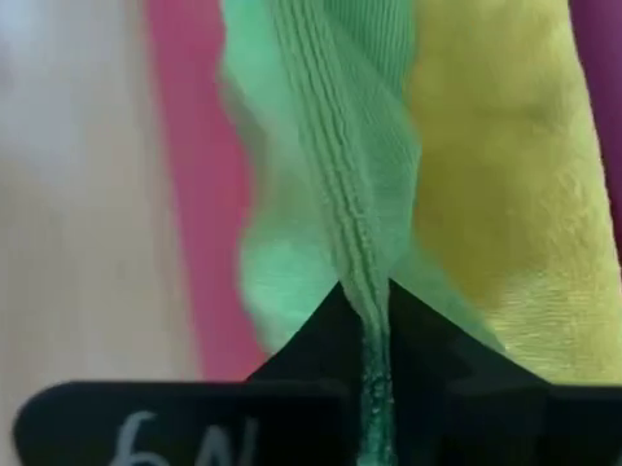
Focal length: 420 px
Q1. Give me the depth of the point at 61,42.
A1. around 27.5 centimetres

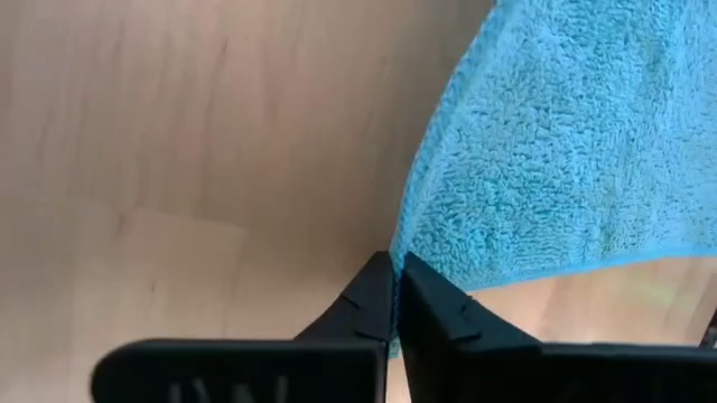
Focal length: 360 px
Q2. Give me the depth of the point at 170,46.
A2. around 7.4 centimetres

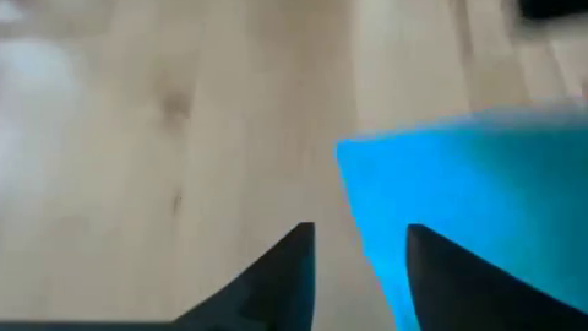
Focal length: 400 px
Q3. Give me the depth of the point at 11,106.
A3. around 36.8 centimetres

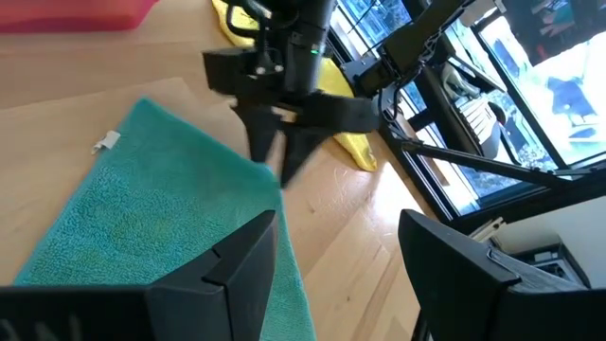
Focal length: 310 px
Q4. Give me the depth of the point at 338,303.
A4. around 38.1 centimetres

